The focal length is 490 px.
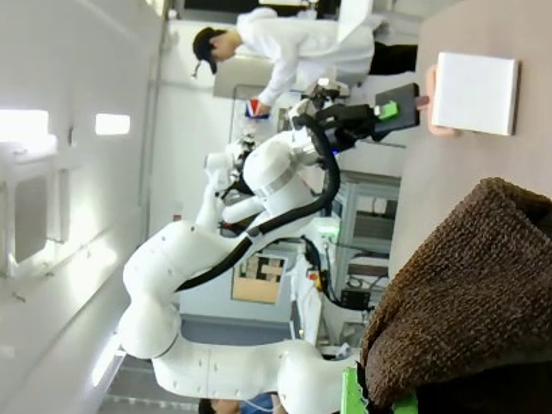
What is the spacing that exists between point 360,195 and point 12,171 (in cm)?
191.4

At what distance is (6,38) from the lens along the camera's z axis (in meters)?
2.283

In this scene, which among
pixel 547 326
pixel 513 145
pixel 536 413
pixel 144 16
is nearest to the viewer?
pixel 547 326

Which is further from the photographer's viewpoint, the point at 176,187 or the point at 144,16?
the point at 176,187

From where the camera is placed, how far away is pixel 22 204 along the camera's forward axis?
8.805ft

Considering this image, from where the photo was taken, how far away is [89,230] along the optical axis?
3818 mm

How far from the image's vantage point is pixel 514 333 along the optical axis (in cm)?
10.4

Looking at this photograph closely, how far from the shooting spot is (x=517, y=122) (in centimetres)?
59.8

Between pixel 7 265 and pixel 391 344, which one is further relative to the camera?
pixel 7 265

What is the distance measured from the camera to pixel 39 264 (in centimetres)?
297.3

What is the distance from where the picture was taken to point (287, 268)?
310.7cm

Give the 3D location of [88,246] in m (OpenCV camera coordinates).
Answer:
(-1.511, 0.301, 3.784)

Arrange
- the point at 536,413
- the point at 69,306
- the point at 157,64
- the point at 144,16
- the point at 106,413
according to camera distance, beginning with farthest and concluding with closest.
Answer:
1. the point at 157,64
2. the point at 144,16
3. the point at 106,413
4. the point at 69,306
5. the point at 536,413

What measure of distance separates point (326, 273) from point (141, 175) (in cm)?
332.2

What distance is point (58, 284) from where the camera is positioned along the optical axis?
127.25 inches

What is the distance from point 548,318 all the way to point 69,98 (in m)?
3.579

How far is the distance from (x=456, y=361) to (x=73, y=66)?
3.602m

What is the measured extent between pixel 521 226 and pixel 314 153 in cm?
82.3

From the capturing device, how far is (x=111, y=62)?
13.054ft

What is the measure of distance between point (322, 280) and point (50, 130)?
6.548ft

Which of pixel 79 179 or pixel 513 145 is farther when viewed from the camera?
pixel 79 179

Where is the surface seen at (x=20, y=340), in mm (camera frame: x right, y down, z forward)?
(-1563, 781, 2665)

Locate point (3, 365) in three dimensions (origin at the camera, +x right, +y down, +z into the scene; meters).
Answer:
(-1.570, 0.875, 2.431)
